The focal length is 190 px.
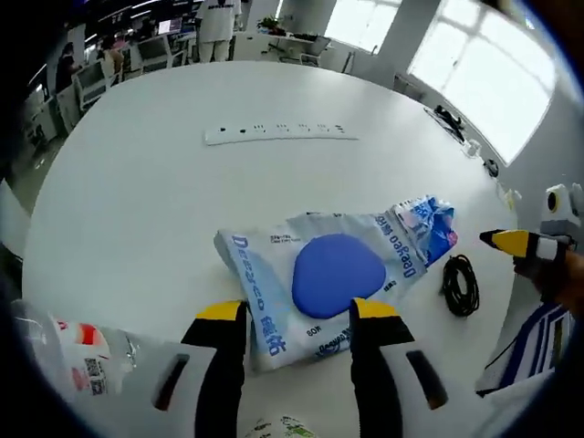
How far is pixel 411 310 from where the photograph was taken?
0.186 m

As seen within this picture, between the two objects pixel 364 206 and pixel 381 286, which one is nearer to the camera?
pixel 381 286

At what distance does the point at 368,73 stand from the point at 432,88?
127.2 cm

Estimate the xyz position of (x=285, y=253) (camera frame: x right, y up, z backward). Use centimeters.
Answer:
(-1.1, -3.3, -17.3)

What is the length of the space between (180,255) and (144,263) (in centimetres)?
4.3

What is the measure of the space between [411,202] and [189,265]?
1.087 ft

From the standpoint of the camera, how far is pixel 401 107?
70.2cm

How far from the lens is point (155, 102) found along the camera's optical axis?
0.296m

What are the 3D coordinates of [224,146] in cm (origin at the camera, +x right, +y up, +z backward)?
(-10.7, 10.4, -25.6)

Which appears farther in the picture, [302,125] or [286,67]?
[286,67]

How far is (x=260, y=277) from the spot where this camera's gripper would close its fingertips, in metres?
0.032

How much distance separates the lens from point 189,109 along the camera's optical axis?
295mm

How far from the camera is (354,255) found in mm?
190

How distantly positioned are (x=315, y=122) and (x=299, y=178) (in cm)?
17.2

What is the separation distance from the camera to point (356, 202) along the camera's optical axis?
256 millimetres

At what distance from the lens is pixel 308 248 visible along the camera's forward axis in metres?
0.181

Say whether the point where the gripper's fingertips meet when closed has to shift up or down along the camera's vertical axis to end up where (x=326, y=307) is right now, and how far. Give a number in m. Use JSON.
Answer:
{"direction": "down", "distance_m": 0.028}

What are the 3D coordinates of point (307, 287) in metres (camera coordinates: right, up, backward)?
(0.008, -0.061, -0.159)

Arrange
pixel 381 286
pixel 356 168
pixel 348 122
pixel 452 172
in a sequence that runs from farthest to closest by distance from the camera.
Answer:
pixel 452 172
pixel 348 122
pixel 356 168
pixel 381 286

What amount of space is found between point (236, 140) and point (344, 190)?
0.586 ft

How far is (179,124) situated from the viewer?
265 mm

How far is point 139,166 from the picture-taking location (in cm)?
20.0

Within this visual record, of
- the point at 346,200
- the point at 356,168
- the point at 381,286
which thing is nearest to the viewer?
the point at 381,286

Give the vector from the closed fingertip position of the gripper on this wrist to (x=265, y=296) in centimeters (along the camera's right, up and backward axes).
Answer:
(-2.2, -1.0, -1.3)

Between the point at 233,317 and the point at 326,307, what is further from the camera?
the point at 326,307

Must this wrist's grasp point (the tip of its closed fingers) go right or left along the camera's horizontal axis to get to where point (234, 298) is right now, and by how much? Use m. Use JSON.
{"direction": "left", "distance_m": 0.053}

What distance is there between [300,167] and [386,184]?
15.1cm
